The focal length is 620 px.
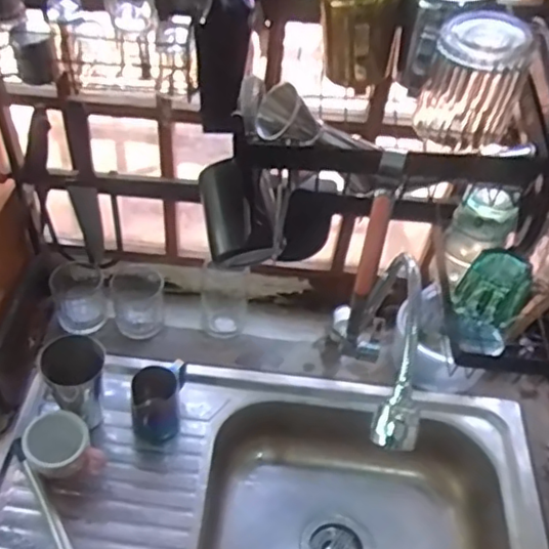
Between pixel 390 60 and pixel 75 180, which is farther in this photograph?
pixel 75 180

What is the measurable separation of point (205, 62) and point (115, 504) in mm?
577

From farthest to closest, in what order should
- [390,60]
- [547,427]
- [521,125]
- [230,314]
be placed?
[230,314] > [547,427] > [390,60] > [521,125]

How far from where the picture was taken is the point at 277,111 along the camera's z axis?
0.525 m

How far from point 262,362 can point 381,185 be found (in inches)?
20.23

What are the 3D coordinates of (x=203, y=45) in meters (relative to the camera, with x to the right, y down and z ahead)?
(-0.078, -0.237, 0.686)

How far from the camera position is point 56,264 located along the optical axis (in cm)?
102.8

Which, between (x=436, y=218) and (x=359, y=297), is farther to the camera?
(x=436, y=218)

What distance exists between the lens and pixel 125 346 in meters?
1.009

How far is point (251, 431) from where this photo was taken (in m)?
0.971

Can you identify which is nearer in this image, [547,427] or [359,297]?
[359,297]

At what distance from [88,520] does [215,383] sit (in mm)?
285

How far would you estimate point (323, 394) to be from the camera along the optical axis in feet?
3.176

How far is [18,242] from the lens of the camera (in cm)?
95.3

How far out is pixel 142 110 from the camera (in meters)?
0.869

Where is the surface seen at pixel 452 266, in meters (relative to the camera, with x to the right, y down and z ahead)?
(0.220, -0.006, 0.824)

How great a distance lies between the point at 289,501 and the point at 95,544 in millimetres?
339

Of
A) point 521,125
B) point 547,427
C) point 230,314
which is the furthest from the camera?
point 230,314

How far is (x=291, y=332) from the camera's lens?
1.048 metres

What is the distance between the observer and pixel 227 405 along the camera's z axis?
0.941 metres

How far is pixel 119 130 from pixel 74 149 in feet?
4.637

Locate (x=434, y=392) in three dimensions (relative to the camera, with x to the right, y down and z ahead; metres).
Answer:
(0.240, 0.182, 0.962)

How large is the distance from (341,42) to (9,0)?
36.5 centimetres
